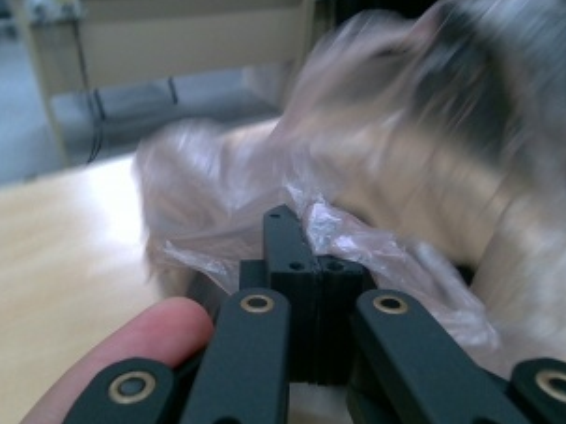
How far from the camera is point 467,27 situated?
0.14m

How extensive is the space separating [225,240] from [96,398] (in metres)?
0.10

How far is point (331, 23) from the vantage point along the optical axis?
1974 millimetres

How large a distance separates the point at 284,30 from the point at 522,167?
1.93m

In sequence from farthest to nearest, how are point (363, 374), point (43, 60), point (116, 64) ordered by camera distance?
point (116, 64) → point (43, 60) → point (363, 374)

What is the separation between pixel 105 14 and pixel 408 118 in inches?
60.19

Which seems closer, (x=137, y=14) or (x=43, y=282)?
(x=43, y=282)

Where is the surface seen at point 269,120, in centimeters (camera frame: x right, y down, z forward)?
(-7.0, -47.0, 209.1)

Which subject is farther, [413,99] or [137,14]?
[137,14]

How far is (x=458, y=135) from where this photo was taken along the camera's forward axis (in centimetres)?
15.9

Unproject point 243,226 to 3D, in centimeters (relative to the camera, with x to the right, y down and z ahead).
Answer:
(-1.6, 0.6, 15.8)

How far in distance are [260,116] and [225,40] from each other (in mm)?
493

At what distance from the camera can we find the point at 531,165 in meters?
0.14

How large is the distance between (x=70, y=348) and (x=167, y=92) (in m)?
2.24

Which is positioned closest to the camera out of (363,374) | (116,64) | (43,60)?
(363,374)

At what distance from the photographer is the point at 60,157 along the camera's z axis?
1.58 meters

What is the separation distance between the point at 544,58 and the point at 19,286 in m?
0.40

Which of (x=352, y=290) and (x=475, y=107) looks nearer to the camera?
(x=352, y=290)

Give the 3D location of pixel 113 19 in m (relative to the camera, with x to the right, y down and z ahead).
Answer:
(-0.602, -0.681, 1.402)

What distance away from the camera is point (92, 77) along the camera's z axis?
1453 millimetres

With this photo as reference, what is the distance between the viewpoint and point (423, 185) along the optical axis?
169 mm

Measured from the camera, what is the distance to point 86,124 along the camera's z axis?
1.92m

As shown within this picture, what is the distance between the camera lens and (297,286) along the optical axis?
82 mm
